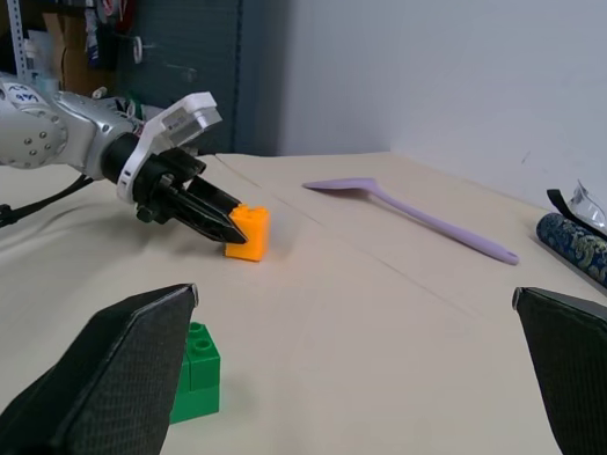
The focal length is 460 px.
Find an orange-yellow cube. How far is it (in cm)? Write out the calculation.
Pixel: (253, 221)
Edges: (244, 259), (252, 209)
Apparent size = sqrt((252 - 244)^2 + (259 - 209)^2) = 51 px
Actual size: about 4.5 cm
Distance = focal length * actual size / apparent size = 460 * 4.5 / 51 = 40.6 cm
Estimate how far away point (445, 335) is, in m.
0.342
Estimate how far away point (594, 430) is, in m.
0.072
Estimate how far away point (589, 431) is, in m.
0.073
